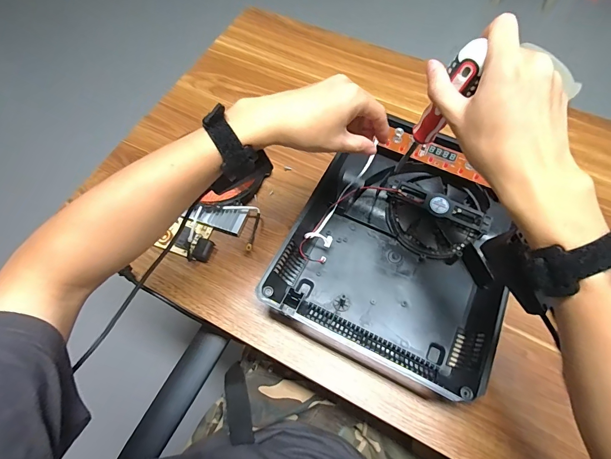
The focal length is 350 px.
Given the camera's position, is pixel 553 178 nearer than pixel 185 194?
Yes

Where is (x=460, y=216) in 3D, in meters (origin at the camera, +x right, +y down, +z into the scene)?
(0.223, -0.018, 0.500)

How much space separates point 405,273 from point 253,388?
0.957ft

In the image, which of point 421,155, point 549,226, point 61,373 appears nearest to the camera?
point 549,226

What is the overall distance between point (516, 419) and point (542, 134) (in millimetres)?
337

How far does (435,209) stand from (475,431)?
0.272 m

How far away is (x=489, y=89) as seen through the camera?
0.262m

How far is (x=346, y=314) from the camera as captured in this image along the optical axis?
1.456ft

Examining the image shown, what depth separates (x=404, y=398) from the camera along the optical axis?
416mm

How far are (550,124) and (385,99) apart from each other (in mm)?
421

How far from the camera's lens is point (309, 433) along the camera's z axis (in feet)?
1.655

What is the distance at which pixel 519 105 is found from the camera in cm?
25.2

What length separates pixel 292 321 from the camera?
0.467 m

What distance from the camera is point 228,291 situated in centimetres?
48.3

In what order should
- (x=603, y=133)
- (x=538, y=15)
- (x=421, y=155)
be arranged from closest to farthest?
(x=421, y=155) < (x=603, y=133) < (x=538, y=15)

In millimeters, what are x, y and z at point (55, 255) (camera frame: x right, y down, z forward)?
(-201, 21, 279)

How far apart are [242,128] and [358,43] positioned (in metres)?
0.476

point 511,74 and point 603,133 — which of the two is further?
point 603,133

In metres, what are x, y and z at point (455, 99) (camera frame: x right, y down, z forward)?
(0.125, -0.109, 0.290)

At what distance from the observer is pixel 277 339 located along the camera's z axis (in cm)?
45.3

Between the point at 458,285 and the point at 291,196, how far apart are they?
10.64 inches

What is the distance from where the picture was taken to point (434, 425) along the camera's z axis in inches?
15.97

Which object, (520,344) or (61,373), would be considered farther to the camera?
(520,344)
